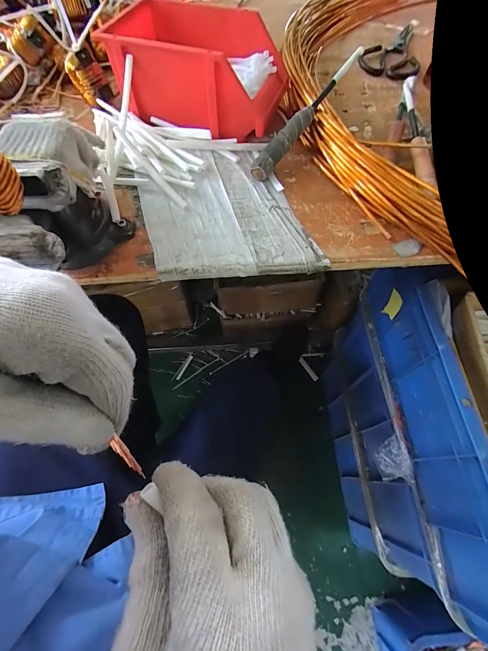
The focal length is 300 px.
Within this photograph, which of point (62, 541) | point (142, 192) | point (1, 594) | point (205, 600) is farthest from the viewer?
point (142, 192)

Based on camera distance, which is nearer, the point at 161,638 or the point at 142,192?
the point at 161,638

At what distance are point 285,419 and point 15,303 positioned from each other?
1105 millimetres

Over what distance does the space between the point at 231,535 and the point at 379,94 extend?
72.8 centimetres

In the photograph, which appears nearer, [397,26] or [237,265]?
[237,265]

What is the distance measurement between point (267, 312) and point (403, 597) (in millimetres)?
917

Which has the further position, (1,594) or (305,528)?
(305,528)

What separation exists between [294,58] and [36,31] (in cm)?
45.0

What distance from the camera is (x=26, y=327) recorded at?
126 millimetres

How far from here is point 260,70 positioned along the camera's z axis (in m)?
0.476

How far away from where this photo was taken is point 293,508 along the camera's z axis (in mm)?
974

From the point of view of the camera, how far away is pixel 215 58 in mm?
394

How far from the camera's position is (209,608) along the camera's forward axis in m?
0.116

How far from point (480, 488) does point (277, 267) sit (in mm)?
373

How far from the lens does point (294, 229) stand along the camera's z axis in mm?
409

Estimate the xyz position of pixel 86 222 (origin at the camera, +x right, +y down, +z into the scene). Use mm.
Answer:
(-191, -125, 367)

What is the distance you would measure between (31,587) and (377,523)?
28.40 inches

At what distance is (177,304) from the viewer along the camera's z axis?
1.063 meters

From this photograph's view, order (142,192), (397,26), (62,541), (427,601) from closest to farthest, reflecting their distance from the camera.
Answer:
1. (62,541)
2. (142,192)
3. (397,26)
4. (427,601)

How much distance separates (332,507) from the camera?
96.0cm

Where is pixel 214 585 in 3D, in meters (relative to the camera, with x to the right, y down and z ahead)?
(-0.012, 0.105, 0.121)

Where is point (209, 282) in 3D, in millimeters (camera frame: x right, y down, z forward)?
(-131, -162, 1140)

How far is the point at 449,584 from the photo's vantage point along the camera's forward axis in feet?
1.464
